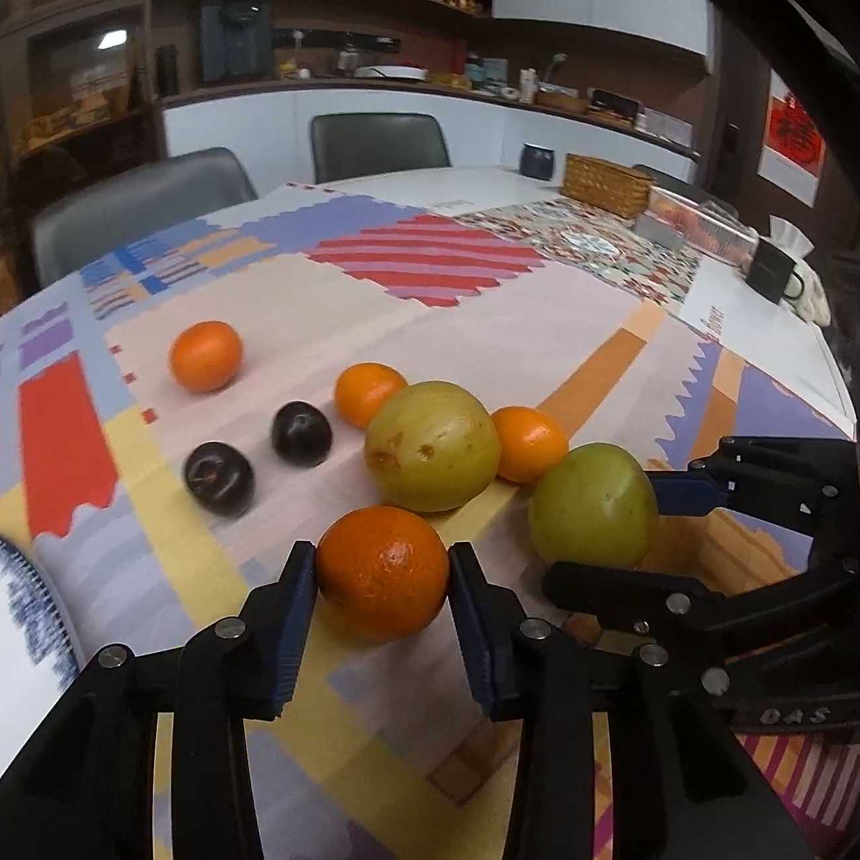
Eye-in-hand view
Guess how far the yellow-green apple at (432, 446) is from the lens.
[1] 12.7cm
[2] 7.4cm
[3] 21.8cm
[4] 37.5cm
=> [1] 12.7cm
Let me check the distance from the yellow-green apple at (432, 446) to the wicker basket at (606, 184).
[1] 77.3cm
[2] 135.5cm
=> [1] 77.3cm
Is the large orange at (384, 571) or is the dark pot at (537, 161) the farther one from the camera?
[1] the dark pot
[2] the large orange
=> [1] the dark pot
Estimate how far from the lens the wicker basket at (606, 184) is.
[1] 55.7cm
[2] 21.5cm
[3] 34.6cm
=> [1] 55.7cm
